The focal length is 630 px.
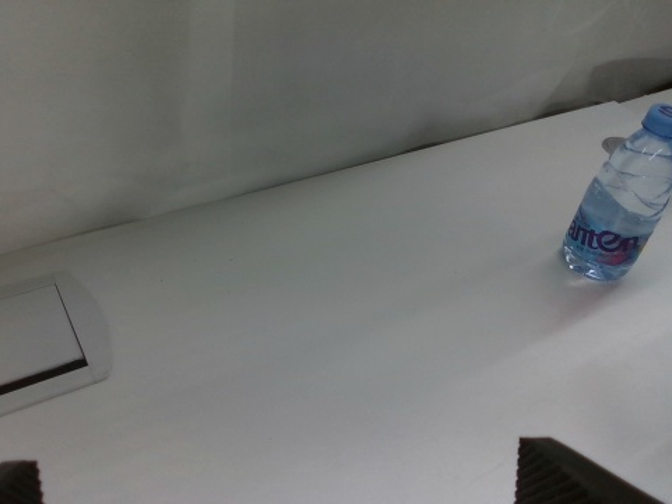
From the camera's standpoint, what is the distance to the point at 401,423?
445 mm

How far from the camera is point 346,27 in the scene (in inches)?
21.89

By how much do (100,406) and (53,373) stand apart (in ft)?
0.153

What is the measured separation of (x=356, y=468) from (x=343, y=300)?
14.4 cm

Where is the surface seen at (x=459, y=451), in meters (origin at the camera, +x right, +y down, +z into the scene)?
(0.084, 0.136, 0.434)

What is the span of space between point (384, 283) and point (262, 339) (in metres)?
0.114

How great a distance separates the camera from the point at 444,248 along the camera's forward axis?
56.3cm

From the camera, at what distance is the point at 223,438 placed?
42.5cm

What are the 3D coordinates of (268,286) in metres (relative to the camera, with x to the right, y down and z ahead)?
(-0.057, 0.029, 0.524)

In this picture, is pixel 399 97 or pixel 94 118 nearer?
pixel 94 118

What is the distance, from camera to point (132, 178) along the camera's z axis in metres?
0.529

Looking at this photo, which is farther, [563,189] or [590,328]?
[563,189]

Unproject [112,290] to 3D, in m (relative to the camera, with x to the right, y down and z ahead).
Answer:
(-0.183, 0.032, 0.514)

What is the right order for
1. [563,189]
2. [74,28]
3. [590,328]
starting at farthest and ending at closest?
[563,189]
[590,328]
[74,28]

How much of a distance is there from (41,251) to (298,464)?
286 mm

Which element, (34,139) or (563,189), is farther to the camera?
(563,189)

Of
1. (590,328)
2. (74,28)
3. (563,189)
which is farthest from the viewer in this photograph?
(563,189)

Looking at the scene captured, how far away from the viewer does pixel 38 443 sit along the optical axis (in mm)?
409

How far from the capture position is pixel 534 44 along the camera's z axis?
735 millimetres

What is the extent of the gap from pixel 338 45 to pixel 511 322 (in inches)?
11.09

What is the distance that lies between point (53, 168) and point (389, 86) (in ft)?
1.087

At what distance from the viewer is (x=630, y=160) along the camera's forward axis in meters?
0.529

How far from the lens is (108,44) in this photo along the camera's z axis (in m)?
0.434
